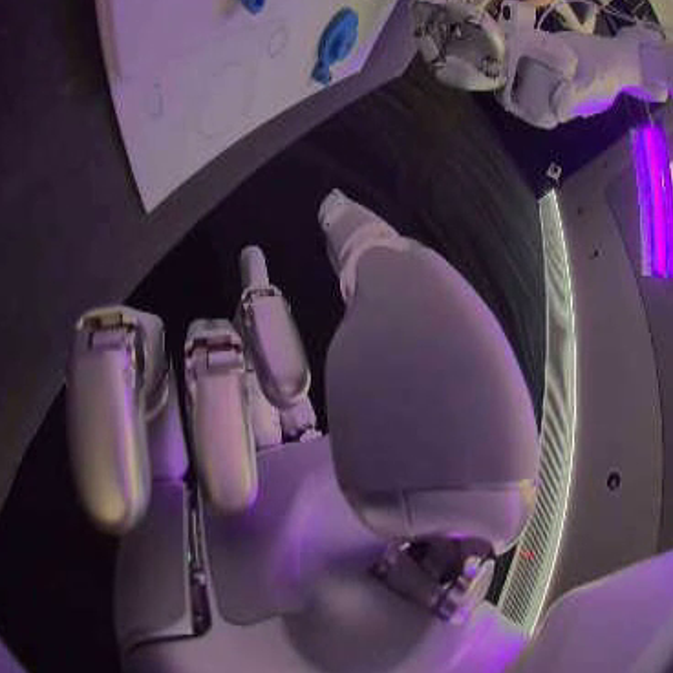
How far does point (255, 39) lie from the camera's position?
0.12 meters

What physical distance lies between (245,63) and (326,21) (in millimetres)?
108

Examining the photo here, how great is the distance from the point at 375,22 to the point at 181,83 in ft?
1.01

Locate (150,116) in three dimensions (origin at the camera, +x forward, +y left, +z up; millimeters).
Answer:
(101, 119, 109)

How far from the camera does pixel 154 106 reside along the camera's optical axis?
9.9 centimetres

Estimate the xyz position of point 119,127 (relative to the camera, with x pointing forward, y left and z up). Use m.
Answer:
(0.088, 0.130, 0.096)

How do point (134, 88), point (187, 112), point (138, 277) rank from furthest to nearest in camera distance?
point (138, 277) → point (187, 112) → point (134, 88)

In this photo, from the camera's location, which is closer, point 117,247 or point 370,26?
point 117,247

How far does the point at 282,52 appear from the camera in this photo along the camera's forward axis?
0.16 meters

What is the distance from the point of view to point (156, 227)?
19.3cm

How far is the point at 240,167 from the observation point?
0.26 meters

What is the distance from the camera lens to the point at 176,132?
0.13 m

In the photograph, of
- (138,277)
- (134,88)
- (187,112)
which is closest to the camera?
(134,88)

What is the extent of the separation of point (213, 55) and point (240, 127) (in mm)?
93

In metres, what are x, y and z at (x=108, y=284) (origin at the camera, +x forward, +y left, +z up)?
(0.171, 0.219, 0.033)

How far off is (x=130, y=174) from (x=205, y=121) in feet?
0.23

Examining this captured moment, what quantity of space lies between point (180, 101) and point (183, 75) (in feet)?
0.06

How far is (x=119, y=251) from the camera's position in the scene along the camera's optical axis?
0.16 m

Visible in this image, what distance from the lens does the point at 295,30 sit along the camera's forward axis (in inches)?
5.71

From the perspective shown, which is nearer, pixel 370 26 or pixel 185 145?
pixel 185 145

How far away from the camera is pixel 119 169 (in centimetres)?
11.1

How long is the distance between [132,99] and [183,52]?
3.9 centimetres

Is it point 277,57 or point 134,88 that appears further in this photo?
point 277,57
